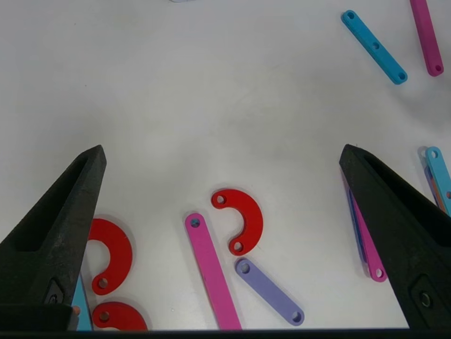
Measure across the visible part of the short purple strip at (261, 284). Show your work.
Actual size ≈ 9.2 cm
Opposite edges: (236, 260), (302, 322)
Apparent size = √((302 - 236)² + (322 - 260)²) = 91 px
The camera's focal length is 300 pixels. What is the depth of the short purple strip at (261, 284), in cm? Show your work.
Distance from the camera = focal length × actual size / apparent size = 300 × 9.2 / 91 = 30.3 cm
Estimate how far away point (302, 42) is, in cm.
37.6
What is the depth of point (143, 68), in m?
0.333
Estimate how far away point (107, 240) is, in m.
0.284
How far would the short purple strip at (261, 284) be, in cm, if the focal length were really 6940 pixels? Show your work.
Distance from the camera = focal length × actual size / apparent size = 6940 × 9.2 / 91 = 701.6 cm
